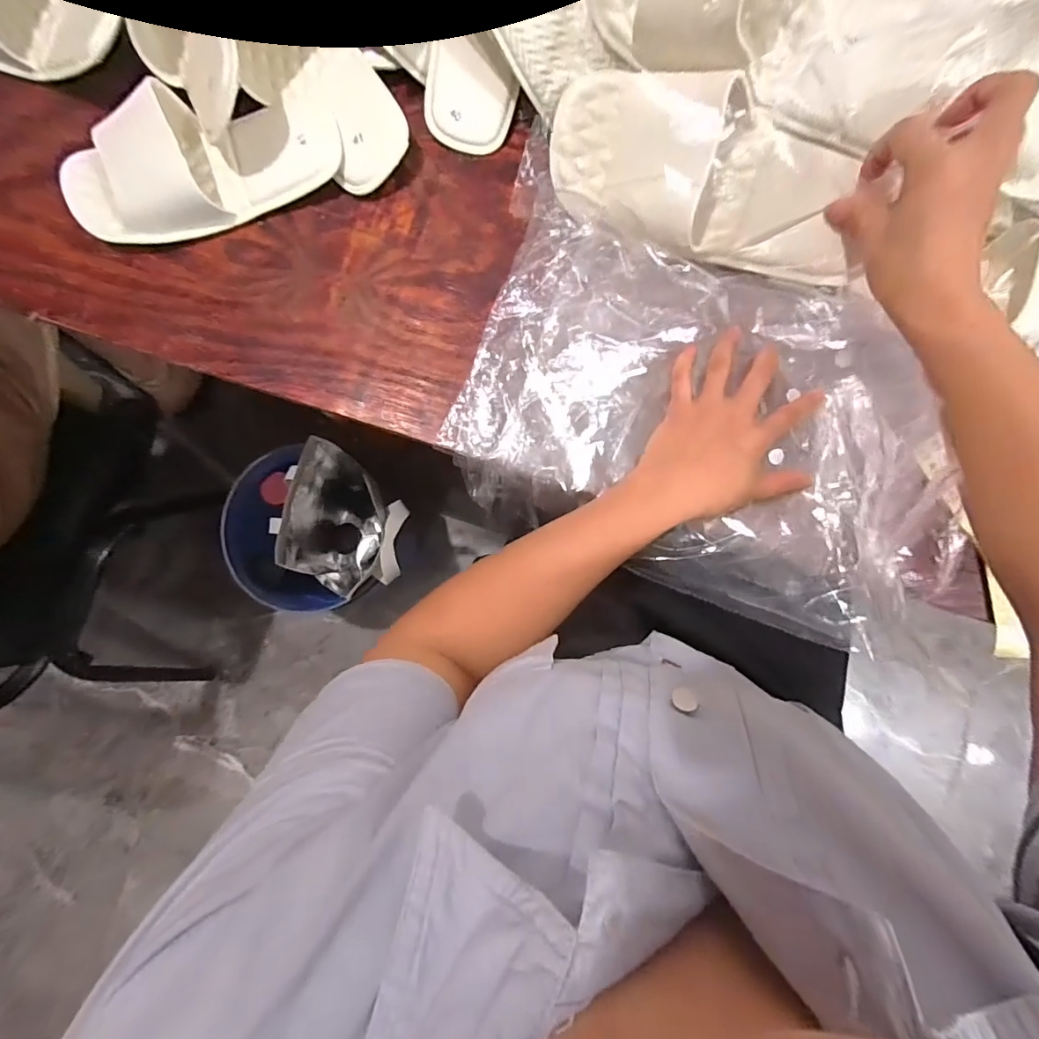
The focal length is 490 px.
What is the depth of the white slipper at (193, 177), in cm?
41.4
